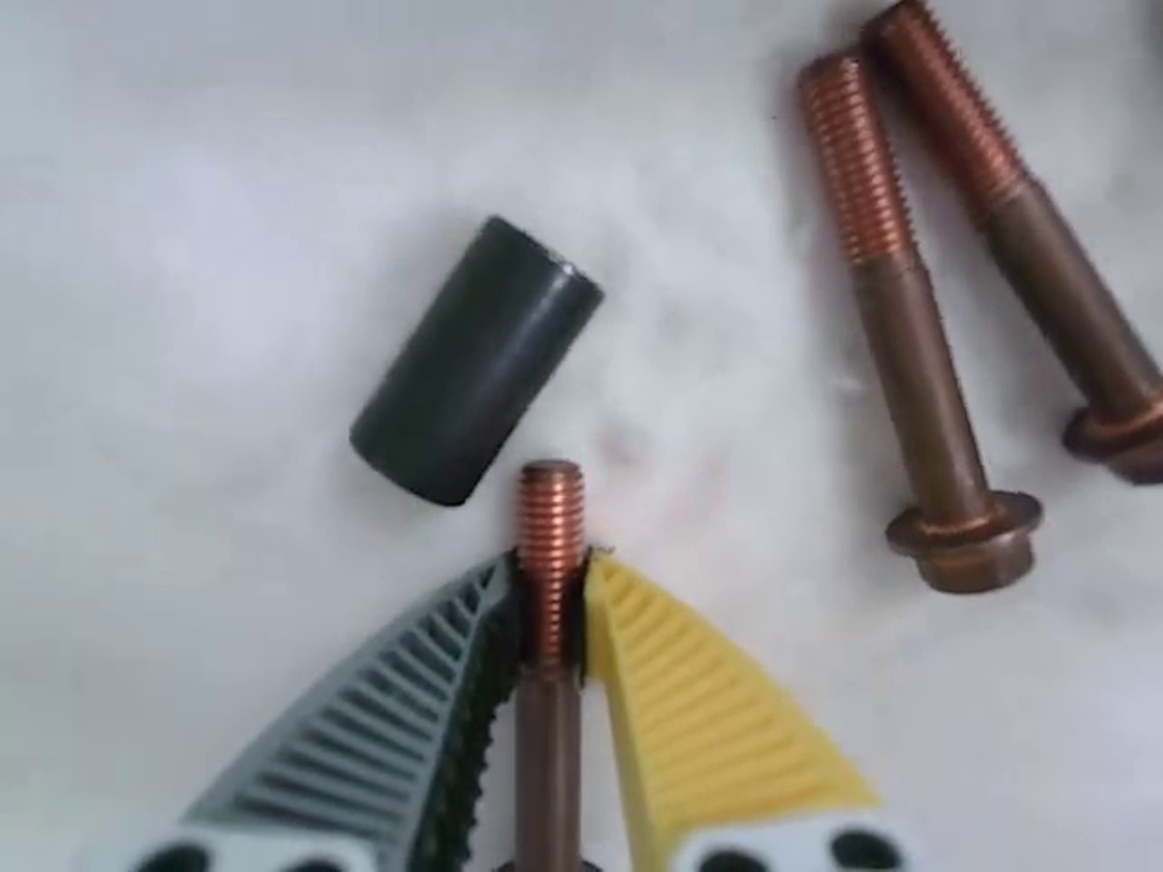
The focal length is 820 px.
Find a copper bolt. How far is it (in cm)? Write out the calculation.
Location: (967, 531)
Edges: (805, 121), (990, 589)
Apparent size = sqrt((990 - 805)^2 + (589 - 121)^2) = 503 px
True size ≈ 7.3 cm
Depth = focal length * true size / apparent size = 820 * 7.3 / 503 = 11.9 cm
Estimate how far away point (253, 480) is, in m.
0.13
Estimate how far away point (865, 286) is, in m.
0.12
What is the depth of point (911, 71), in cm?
11.3
